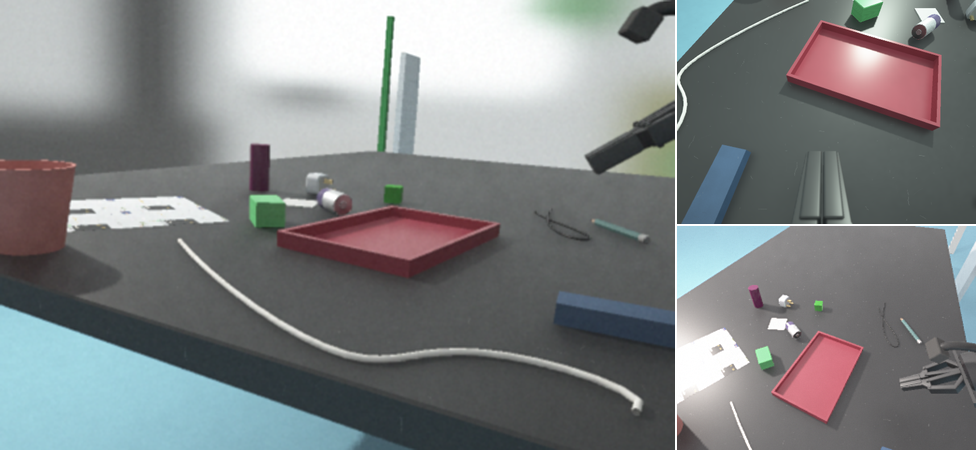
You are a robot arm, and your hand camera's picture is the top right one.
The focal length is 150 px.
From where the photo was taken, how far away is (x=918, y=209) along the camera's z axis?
199 mm

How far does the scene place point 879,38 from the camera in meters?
0.318

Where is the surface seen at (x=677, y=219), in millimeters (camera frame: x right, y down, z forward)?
(-178, 128, 180)

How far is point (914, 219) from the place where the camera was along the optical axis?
0.194 metres

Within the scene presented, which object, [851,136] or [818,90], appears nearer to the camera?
[851,136]

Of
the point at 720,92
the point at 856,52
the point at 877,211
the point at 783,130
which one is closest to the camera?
the point at 877,211

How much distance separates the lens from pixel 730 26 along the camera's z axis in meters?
0.335

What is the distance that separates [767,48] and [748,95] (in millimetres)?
117

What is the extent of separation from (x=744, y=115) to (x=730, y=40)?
186mm

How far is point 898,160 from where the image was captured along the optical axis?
0.742 ft

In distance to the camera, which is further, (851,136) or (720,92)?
(720,92)

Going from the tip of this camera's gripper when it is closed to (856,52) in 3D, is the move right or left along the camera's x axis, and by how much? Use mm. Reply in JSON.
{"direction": "right", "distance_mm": 67}

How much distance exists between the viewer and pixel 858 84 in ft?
0.918

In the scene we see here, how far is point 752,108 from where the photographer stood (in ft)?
0.818

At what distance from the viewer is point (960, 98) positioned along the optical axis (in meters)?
0.283

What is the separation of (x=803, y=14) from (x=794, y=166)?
0.353m

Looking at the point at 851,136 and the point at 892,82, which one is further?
the point at 892,82

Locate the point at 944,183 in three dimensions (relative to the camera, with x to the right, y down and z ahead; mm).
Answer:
(168, 102, 215)

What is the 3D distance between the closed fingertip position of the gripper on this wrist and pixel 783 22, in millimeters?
355

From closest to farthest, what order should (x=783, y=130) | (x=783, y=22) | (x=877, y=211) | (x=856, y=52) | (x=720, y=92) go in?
(x=877, y=211) → (x=783, y=130) → (x=720, y=92) → (x=856, y=52) → (x=783, y=22)

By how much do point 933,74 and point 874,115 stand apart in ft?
0.522

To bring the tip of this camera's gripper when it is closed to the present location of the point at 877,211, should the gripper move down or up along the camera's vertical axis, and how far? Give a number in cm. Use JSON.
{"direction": "down", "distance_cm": 9.4}

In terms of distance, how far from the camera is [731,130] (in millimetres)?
231

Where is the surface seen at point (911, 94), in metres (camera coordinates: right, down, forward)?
(0.156, -0.032, 0.277)

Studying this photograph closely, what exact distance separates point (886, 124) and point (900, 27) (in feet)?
0.880

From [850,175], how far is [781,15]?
38.0 centimetres

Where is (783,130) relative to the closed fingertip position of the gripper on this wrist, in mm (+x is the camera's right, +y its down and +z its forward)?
(-65, -6, 128)
